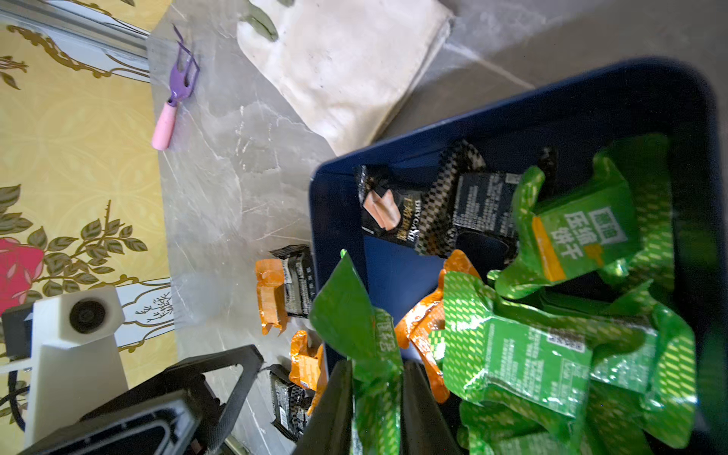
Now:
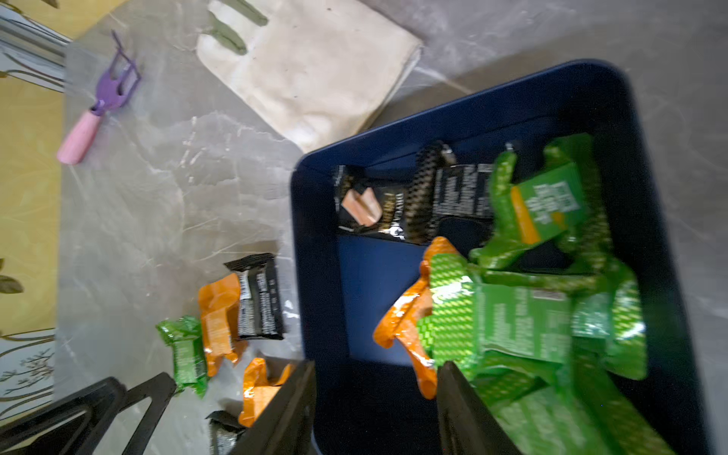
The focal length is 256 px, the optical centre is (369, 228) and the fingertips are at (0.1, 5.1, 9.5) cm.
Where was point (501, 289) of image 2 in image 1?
[513, 325]
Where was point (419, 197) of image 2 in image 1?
[435, 209]
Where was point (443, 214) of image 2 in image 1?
[462, 227]
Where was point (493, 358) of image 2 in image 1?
[496, 392]
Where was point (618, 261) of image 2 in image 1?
[672, 311]
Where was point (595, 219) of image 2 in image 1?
[656, 246]
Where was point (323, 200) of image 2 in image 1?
[346, 201]
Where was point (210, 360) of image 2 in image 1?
[263, 323]
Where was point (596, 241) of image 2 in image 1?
[653, 276]
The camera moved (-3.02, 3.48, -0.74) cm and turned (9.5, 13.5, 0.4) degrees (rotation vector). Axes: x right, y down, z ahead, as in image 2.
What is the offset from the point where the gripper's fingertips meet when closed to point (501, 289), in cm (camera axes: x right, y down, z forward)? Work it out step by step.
In image 1: (513, 325)
Lens distortion: small
Corrected for the turn = (513, 325) rotated by (-9.5, -13.5, -0.4) degrees = (450, 364)
Disparity in y = 364 - 289 = 75 px
Pixels from centre = 364 - 228 = 136 px
Depth = (focal length * move down - pixels from centre * move ahead) / disparity = (256 * 3.48 - 136 * (-0.74)) / 75 = (890.88 - (-100.64)) / 75 = 991.52 / 75 = 13.2 cm
Right of the camera: about 6.8 cm
Down from the camera: about 2.9 cm
Offset = (right, down, depth) - fingertips = (6.8, 2.9, 13.2) - (0.1, 5.1, 9.5) = (6.7, -2.2, 3.7) cm
Between the fingers? no
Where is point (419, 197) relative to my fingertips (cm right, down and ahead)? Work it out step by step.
In image 1: (435, 209)
Lens distortion: small
Corrected for the turn = (435, 209) rotated by (-9.5, -13.5, -0.4) degrees = (373, 251)
Disparity in y = 251 - 197 = 54 px
Pixels from centre = 251 - 228 = 23 px
Depth = (focal length * move down - pixels from centre * move ahead) / disparity = (256 * 3.48 - 23 * (-0.74)) / 54 = (890.88 - (-17.02)) / 54 = 907.9 / 54 = 16.8 cm
Right of the camera = (x - centre x) * depth / focal length = (419 - 369) * 16.8 / 256 = 3.3 cm
Down from the camera = (y - centre y) * depth / focal length = (197 - 228) * 16.8 / 256 = -2.0 cm
Offset = (right, down, depth) - fingertips = (3.3, -2.0, 16.8) - (0.1, 5.1, 9.5) = (3.2, -7.1, 7.3) cm
Between the fingers? no
